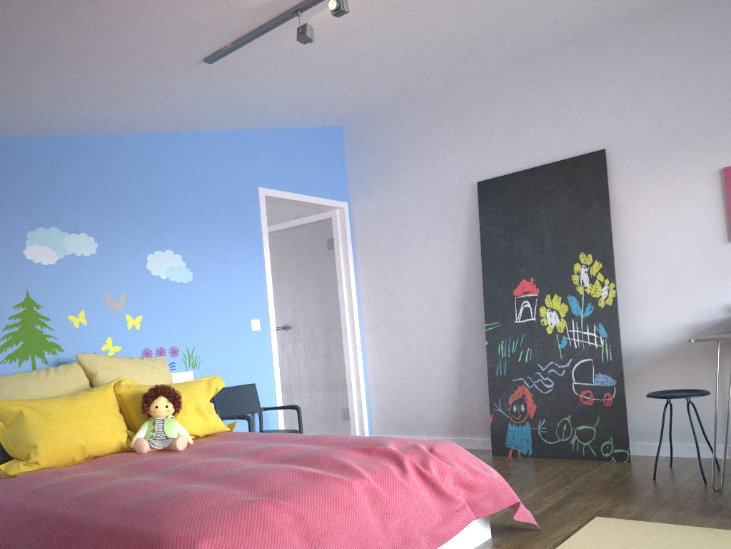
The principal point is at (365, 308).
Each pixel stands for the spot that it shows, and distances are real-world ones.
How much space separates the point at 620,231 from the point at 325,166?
248 centimetres

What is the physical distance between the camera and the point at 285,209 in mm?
6123

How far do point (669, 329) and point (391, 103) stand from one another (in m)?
2.72

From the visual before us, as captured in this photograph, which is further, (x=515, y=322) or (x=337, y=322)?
(x=337, y=322)

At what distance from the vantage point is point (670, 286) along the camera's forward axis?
13.0ft

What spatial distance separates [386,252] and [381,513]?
3.42 m

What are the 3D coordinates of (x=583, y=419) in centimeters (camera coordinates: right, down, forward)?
(142, 72, 412)

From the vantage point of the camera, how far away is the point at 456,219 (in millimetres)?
4923

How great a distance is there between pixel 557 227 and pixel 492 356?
101 centimetres

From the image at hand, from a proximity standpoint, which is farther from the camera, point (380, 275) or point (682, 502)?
point (380, 275)

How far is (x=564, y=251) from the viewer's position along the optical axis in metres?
4.29

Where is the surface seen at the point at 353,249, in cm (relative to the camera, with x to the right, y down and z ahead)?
(-11, -52, 558)

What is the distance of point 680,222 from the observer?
154 inches

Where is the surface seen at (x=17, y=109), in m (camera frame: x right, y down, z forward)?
(-1.64, -0.94, 2.97)

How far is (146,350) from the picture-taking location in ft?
12.9

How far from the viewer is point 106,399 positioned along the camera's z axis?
3.02 m

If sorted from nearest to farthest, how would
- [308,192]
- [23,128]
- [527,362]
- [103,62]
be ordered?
[103,62] < [23,128] < [527,362] < [308,192]

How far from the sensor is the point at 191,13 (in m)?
2.34

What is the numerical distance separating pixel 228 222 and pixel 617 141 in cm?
271

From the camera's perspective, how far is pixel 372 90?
4.45 m

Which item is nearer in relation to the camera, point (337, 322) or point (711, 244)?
point (711, 244)

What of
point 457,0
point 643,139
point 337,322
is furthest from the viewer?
point 337,322

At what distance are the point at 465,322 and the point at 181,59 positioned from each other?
288 centimetres
